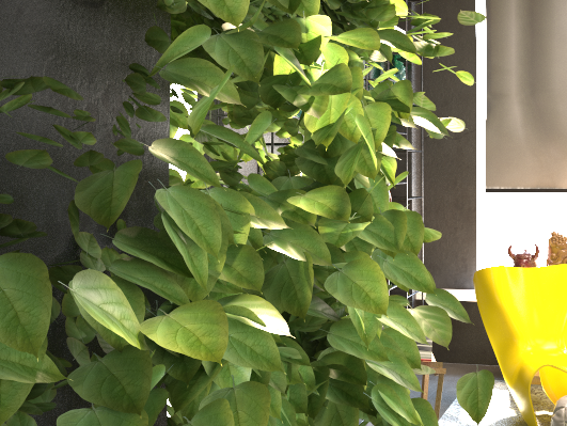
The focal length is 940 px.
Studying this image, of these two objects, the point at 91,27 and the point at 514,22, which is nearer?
the point at 91,27

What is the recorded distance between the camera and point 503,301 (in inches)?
222

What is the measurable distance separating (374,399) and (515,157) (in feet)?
20.0

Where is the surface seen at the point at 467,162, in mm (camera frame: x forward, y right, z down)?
(7120, 1401, -379)

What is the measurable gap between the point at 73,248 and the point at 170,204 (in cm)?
44

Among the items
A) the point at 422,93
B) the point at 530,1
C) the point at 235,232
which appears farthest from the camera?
the point at 530,1

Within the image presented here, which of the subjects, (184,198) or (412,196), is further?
(412,196)

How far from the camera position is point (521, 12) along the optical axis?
6.93 m

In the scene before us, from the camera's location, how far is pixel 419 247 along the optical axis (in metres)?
1.37

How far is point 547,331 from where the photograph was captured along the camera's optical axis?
5.66m

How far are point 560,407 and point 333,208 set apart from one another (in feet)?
13.1

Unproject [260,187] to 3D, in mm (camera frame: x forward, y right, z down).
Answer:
(1081, -26, -30)

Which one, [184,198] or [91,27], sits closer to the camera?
[184,198]

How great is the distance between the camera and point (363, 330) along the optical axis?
113 centimetres

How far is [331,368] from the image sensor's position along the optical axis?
47.2 inches

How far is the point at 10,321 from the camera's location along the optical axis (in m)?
0.67

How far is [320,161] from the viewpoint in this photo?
124cm

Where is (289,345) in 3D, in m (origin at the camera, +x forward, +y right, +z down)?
(1.15, 0.01, 0.16)

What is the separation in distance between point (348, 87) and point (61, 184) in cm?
42

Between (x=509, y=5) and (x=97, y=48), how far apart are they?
6130 millimetres

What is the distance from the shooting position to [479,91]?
7.22 m

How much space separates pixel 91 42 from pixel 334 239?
0.43 metres

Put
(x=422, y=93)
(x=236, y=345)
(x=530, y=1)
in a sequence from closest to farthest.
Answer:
1. (x=236, y=345)
2. (x=422, y=93)
3. (x=530, y=1)
